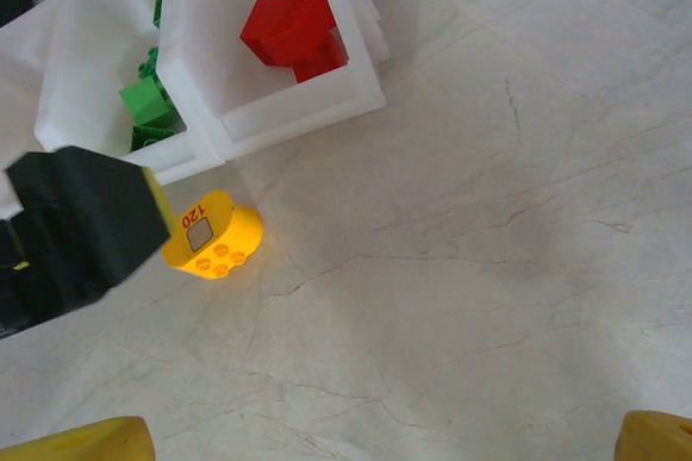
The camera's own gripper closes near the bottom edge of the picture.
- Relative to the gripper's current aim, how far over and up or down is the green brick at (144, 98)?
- Translate 7.2 in to the left and 1.1 in up.
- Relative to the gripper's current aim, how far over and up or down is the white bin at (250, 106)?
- Translate 3.1 in to the left and 1.3 in up.
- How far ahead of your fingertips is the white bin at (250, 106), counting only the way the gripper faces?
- 9.2 in ahead.
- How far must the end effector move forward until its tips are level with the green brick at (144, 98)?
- The green brick at (144, 98): 12.4 in.
